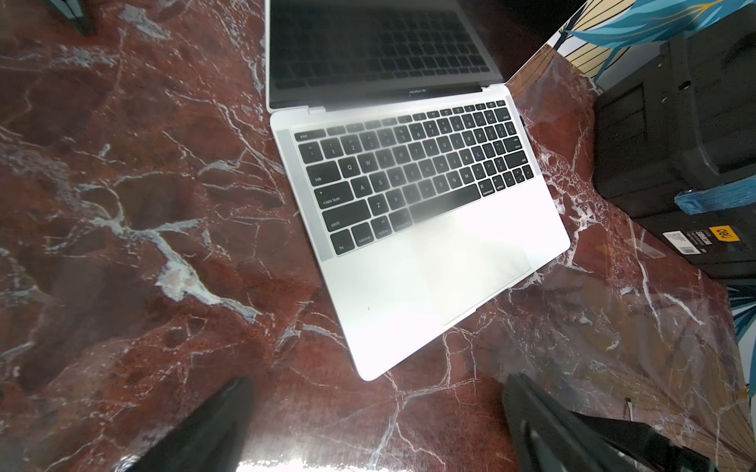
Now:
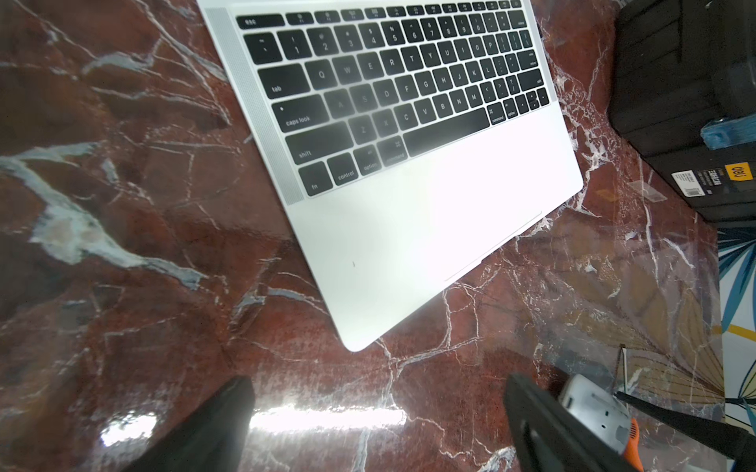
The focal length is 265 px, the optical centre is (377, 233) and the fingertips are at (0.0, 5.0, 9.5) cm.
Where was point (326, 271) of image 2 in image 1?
[347, 313]
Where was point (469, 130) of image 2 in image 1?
[463, 202]
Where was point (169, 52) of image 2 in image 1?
[249, 157]
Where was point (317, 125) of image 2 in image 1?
[345, 202]
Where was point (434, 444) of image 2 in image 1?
out of view
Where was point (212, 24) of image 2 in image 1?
[278, 139]
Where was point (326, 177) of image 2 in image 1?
[350, 241]
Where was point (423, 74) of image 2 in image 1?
[425, 162]
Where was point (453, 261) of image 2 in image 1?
[450, 309]
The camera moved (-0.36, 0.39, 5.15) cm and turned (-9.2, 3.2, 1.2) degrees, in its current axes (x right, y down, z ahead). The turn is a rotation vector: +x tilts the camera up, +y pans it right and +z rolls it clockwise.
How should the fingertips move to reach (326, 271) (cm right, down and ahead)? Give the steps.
Same point in image 1: (347, 313)
Lens distortion: small
With the camera's turn undone = (347, 313) rotated by (9.2, -3.2, -1.2) degrees = (334, 270)
Parallax in x = 334 - 326 = 8 px, too small to triangulate
Depth: about 15.8 cm
Right of the camera: about -3.1 cm
Down from the camera: about 2.1 cm
From the fingertips = (right, down, depth) - fingertips = (-3.1, 2.1, 15.8) - (0.0, 5.0, 9.5) = (-3.1, -2.9, 6.3) cm
Is that point where the fingertips would close? no
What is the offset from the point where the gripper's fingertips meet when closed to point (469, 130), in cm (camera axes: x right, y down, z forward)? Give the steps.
Same point in image 1: (463, 202)
Lens distortion: small, but non-square pixels can throw off triangulation
Depth: about 22.1 cm
Right of the camera: about 7.7 cm
Down from the camera: about -8.1 cm
From the fingertips = (right, down, depth) - fingertips = (7.7, -8.1, 22.1) - (0.0, 5.0, 9.5) = (7.7, -13.1, 12.6) cm
Is that point where the fingertips would close? no
